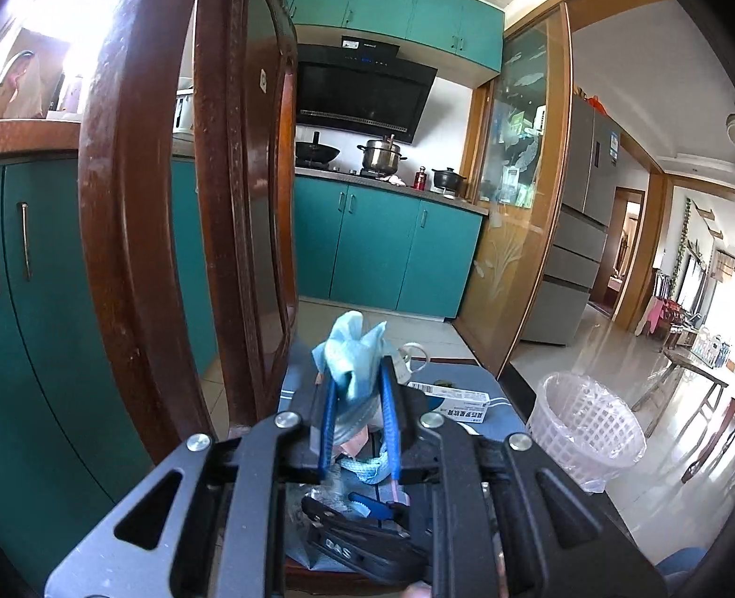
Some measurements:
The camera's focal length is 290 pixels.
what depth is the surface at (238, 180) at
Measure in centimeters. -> It's roughly 19 cm from the lens.
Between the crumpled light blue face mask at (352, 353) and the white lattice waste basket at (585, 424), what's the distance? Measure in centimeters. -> Best guess: 69 cm.
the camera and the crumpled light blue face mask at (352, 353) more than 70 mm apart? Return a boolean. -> true
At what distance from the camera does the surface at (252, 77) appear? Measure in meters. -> The camera is 0.19 m from the surface at (252, 77).
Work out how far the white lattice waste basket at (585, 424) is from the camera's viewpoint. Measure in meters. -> Close to 0.48 m.
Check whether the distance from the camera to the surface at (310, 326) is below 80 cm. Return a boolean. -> false
